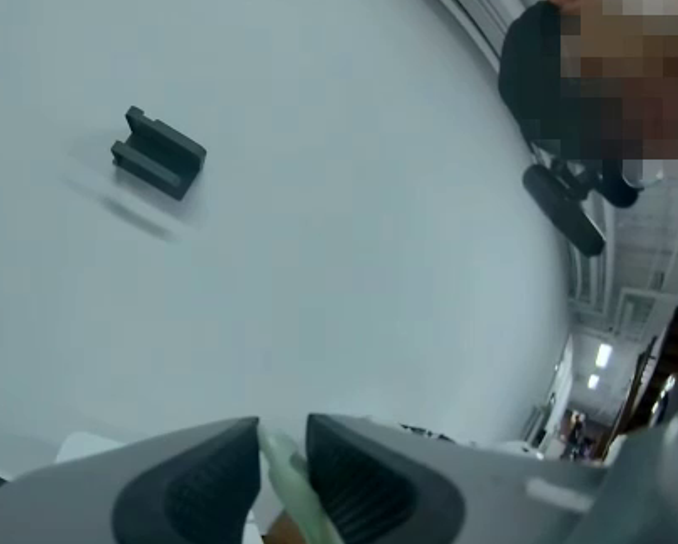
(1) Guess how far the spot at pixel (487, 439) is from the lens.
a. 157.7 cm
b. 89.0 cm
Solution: a
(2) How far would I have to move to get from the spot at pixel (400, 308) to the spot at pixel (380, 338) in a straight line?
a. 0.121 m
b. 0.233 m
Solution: a
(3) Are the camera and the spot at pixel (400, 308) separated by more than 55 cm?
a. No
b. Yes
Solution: b
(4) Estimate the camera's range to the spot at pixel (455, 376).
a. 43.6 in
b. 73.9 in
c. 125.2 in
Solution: a
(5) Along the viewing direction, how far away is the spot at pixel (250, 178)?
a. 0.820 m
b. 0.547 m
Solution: b
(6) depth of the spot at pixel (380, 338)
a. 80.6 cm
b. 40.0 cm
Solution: a
